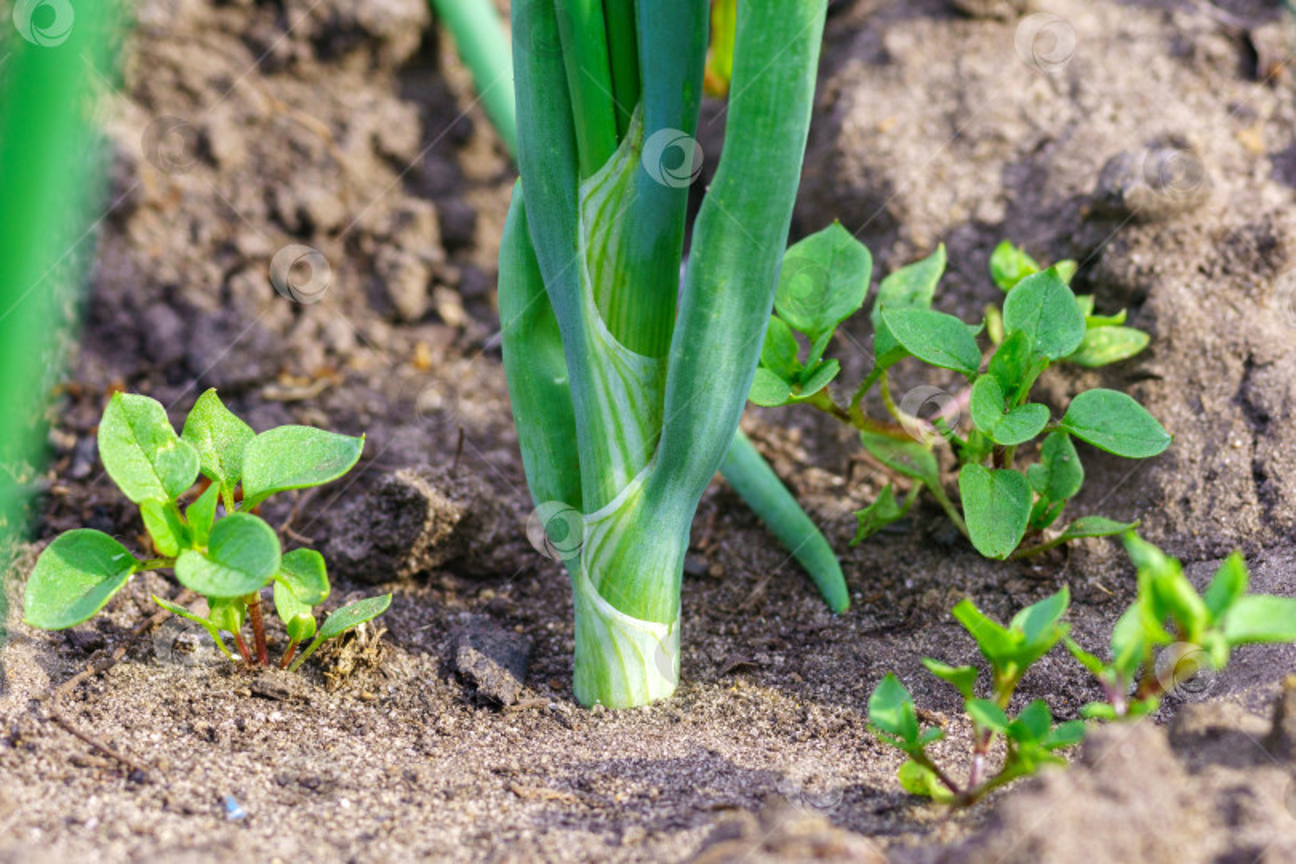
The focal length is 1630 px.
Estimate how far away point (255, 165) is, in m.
0.333
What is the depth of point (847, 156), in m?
0.301
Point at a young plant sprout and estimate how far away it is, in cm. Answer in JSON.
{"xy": [984, 397], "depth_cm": 21.7}
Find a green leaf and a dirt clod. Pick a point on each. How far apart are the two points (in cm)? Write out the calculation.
Green leaf: pixel (295, 461), depth ≈ 20.7 cm
Dirt clod: pixel (423, 528), depth ≈ 24.8 cm
Gap across the image ≈ 1.5 cm
Depth gap = 24.8 − 20.7 = 4.1 cm
Total distance = √(gap across the image² + depth gap²) = √(1.5² + 4.1²) = 4.4 cm
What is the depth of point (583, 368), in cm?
21.1
